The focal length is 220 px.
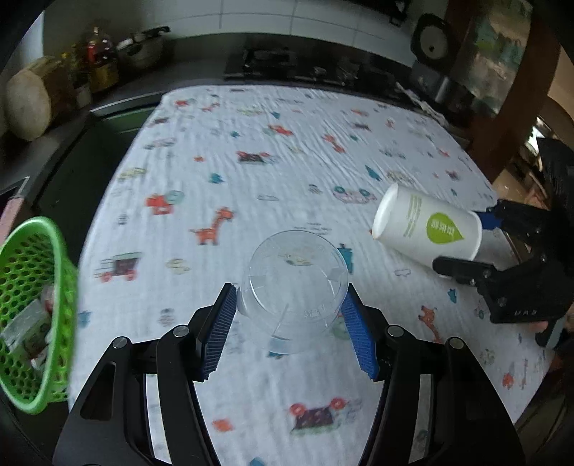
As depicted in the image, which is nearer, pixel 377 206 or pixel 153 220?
pixel 153 220

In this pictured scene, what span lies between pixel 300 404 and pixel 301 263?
0.117 metres

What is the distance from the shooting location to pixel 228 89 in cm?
42.5

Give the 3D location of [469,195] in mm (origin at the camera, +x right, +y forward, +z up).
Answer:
(347, 319, 69)

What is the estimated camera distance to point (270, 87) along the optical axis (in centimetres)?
45.4

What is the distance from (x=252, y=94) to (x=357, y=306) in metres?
0.475

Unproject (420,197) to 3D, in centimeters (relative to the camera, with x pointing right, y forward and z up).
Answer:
(10.4, 15.1, 2.7)

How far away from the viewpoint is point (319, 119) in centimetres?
36.5

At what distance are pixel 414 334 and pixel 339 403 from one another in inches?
3.73

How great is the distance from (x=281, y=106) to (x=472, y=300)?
0.450 metres

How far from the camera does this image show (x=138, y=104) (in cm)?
44.8

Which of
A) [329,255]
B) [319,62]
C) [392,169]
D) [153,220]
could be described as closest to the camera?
[329,255]

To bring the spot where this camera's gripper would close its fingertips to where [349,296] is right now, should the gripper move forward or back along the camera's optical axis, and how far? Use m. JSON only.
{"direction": "back", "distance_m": 0.032}

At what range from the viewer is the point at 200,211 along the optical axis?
214mm

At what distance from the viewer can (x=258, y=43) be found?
2.419 feet

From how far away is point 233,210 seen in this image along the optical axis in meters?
0.221

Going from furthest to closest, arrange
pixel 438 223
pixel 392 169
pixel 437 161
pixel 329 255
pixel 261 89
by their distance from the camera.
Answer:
1. pixel 261 89
2. pixel 437 161
3. pixel 392 169
4. pixel 438 223
5. pixel 329 255

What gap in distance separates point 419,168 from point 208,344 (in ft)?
1.306

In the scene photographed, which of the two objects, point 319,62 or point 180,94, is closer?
point 180,94

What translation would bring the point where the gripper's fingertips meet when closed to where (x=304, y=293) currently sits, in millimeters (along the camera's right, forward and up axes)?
(7, -36, 8)

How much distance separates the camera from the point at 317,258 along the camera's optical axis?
0.103m

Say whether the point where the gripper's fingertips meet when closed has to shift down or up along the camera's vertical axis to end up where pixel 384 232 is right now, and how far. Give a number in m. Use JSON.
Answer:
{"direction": "up", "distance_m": 0.034}

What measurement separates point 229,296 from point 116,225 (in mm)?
184

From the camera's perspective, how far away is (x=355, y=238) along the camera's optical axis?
22.1 cm

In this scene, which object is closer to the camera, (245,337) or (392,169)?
(245,337)

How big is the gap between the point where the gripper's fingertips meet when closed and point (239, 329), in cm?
6.2

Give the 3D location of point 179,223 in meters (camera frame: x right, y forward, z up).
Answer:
(-0.109, 0.202, 0.008)
